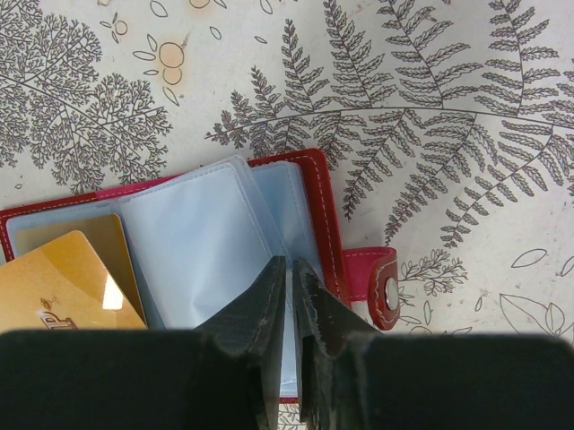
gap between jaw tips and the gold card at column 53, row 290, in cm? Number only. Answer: 9.1
